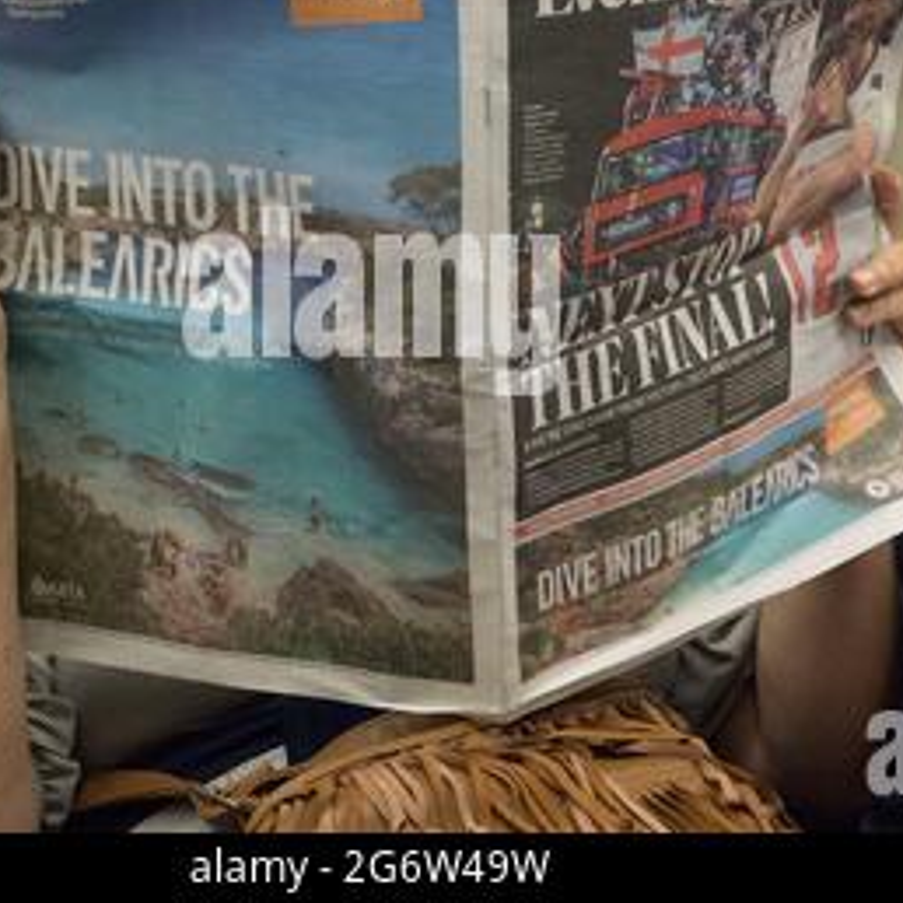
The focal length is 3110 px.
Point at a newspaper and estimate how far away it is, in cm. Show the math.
Pixel: (386, 194)
Opposite edges: (8, 320), (869, 194)
Apparent size = √((869 − 8)² + (320 − 194)²) = 870 px
Actual size ≈ 45.7 cm
Depth = focal length × actual size / apparent size = 3110 × 45.7 / 870 = 163.4 cm
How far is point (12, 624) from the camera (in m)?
1.67
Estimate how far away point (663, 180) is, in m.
1.63
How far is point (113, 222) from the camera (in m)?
1.63
